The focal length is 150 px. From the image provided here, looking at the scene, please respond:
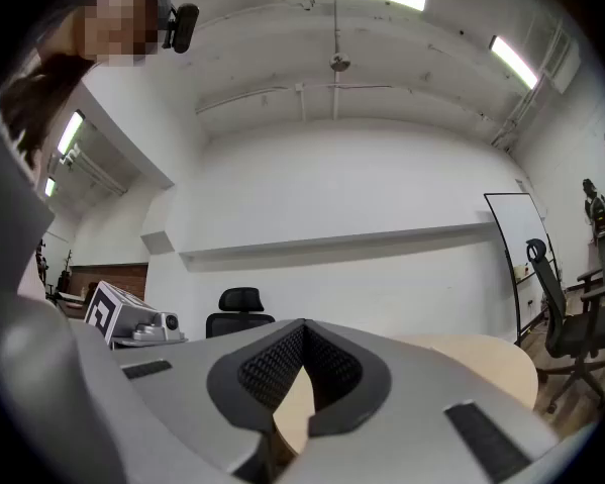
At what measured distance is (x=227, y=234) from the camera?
1.11 metres

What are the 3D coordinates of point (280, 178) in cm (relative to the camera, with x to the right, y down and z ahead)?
(-19.5, -55.4, 125.8)

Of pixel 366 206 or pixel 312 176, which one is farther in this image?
pixel 312 176

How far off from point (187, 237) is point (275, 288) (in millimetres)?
886

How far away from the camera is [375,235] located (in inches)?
41.61

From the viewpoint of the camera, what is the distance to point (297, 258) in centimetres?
115.4

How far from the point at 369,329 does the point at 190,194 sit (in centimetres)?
196.7

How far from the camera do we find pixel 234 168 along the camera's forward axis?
1.38 meters

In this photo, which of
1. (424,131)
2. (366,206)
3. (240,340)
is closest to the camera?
(240,340)

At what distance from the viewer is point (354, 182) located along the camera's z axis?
117.3cm

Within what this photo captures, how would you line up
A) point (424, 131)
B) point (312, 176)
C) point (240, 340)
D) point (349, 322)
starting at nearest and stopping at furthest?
point (240, 340) → point (349, 322) → point (312, 176) → point (424, 131)

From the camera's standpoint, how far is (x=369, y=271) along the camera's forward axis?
1.07m

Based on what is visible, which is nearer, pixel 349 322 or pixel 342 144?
pixel 349 322

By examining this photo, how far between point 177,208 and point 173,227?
0.19m

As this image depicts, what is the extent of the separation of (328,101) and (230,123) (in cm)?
121.2

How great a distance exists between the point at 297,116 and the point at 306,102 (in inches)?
8.02

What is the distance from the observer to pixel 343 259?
3.664ft

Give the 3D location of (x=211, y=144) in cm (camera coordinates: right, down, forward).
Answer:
(-118.8, -125.1, 160.9)

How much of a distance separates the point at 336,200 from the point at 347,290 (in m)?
0.68

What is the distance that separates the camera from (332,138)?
1401 millimetres

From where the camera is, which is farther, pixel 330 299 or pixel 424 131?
pixel 424 131

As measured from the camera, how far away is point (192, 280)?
3.835ft

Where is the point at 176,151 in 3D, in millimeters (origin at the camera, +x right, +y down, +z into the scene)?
(-1277, -905, 1138)
